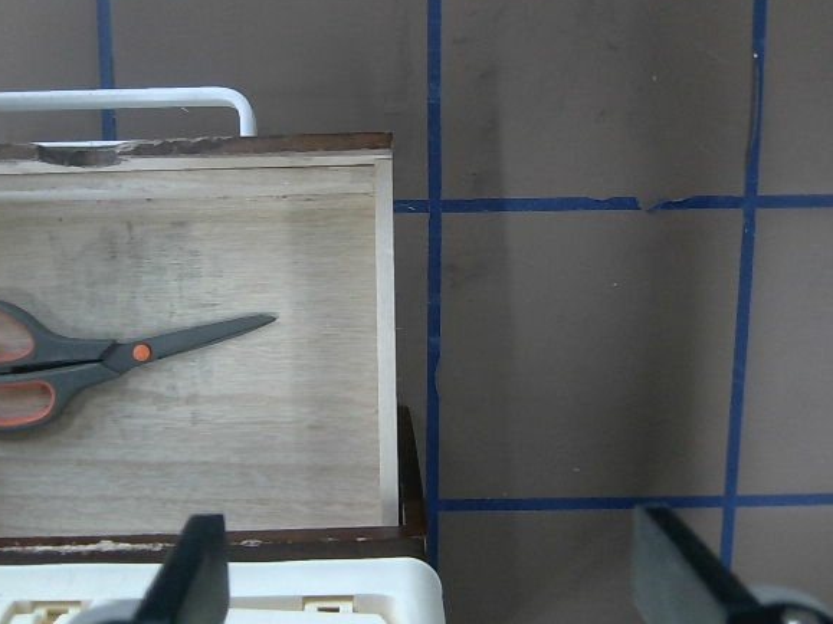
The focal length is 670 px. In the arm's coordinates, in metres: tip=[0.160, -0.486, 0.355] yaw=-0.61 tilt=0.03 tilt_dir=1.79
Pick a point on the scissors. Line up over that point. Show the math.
Scissors: at (42, 368)
Spot straight below the gripper: (405, 322)
Error right in the image: about -0.214 m
Error up in the image: about -0.006 m
Image right, in the arm's axes = (cos(yaw), sin(yaw)) = (cos(-0.61), sin(-0.61)) = (0.820, -0.573)
Image up, in the arm's axes = (-sin(yaw), cos(yaw)) = (0.573, 0.820)
Move = error right * image right + error up * image up = -0.214 * (0.820, -0.573) + (-0.006) * (0.573, 0.820) = (-0.179, 0.118) m
New position = tip + move = (0.160, -0.486) + (-0.179, 0.118) = (-0.019, -0.368) m
Distance to move = sqrt((-0.179)^2 + 0.118^2) = 0.214 m
Lined up to begin with (within 0.02 m)? 0.214 >= 0.02, so no
